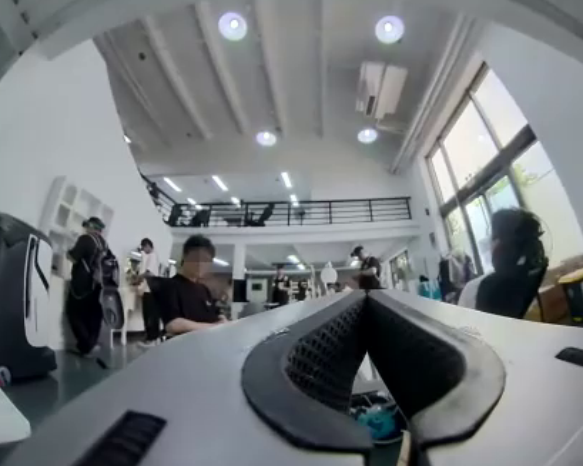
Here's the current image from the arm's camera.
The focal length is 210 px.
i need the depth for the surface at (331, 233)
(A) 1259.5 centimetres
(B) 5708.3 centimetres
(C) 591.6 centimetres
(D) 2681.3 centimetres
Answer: C
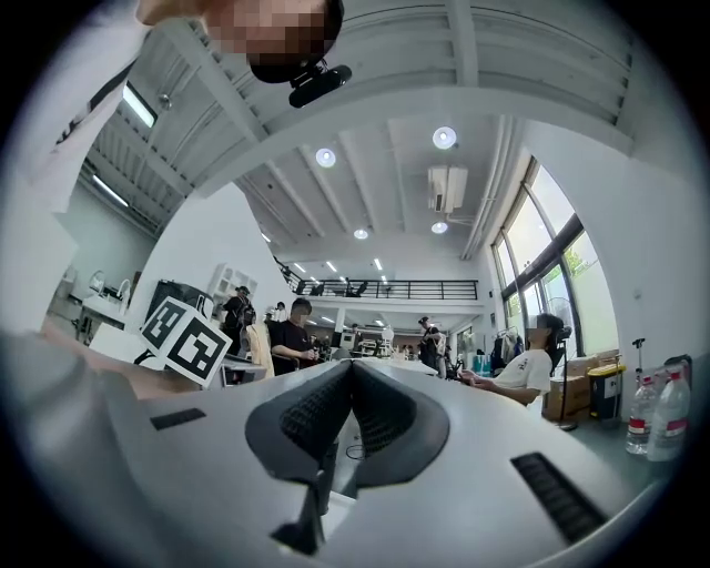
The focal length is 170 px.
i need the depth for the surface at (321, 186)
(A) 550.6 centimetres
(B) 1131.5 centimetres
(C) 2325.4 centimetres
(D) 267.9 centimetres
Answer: A
